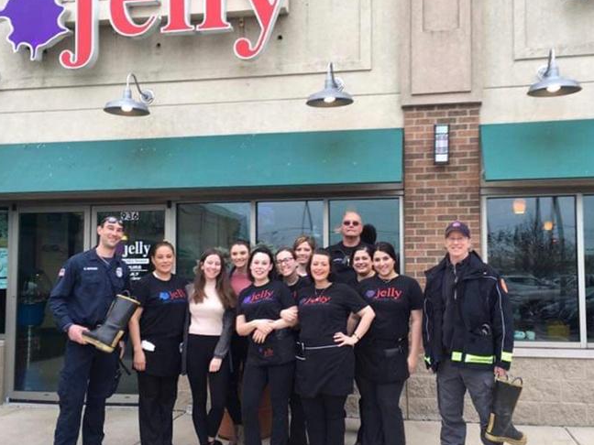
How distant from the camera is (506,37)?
22.9 ft

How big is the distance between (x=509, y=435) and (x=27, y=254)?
5803 millimetres

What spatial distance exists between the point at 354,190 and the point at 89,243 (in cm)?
314

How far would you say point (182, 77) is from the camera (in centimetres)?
755

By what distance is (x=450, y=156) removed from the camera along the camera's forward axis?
22.8 feet

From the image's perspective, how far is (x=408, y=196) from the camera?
699 cm

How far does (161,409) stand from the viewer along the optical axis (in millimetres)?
5358

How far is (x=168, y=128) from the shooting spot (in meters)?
7.55

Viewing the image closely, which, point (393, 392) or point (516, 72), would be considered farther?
point (516, 72)

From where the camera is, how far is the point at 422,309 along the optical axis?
514cm

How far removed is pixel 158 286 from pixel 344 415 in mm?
1766

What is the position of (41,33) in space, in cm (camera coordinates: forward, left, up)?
(762, 294, 218)

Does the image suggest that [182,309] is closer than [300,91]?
Yes

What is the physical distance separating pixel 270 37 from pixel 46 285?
12.8 feet

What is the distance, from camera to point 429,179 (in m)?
6.97

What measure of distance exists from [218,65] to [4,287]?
3.65 metres

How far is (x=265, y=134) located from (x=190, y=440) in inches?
128

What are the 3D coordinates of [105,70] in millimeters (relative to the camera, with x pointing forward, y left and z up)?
(7717, 2224, 1776)

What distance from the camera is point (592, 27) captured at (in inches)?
268

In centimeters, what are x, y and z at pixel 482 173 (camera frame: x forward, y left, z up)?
(678, -188, 50)

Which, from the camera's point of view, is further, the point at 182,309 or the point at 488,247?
the point at 488,247
